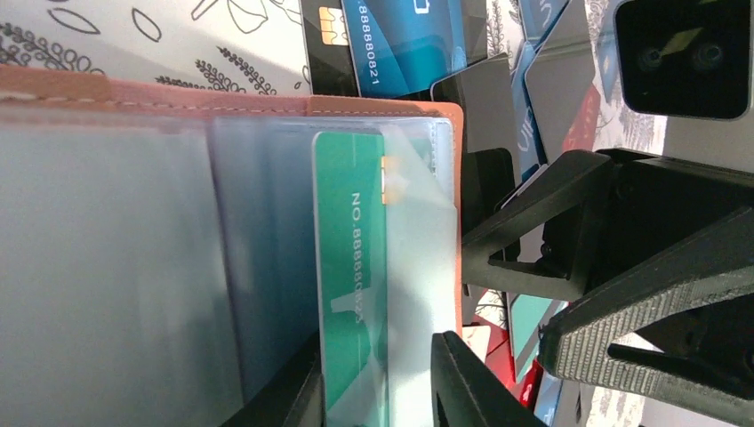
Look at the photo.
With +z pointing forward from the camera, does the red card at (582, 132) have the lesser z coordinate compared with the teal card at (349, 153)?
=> No
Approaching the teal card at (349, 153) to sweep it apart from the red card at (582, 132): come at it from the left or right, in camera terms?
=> Right
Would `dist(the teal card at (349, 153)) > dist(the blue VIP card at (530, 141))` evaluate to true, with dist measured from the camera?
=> No
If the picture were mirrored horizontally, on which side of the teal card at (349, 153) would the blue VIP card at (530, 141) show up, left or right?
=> Left
